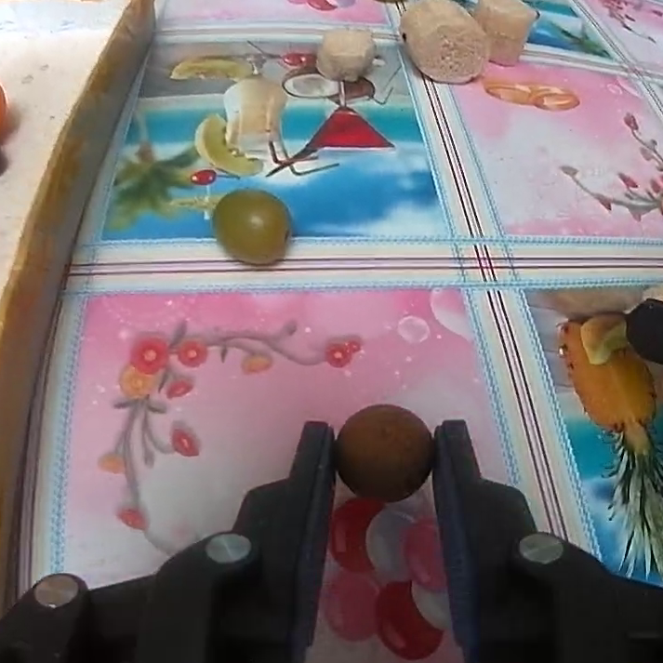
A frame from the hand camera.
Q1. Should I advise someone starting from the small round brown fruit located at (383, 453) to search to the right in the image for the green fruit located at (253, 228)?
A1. no

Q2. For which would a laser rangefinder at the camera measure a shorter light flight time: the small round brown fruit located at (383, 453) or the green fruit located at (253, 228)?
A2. the small round brown fruit

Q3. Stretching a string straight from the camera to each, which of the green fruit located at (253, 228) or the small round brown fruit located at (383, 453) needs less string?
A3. the small round brown fruit

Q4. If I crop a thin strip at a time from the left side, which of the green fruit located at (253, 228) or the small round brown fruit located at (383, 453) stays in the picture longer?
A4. the small round brown fruit

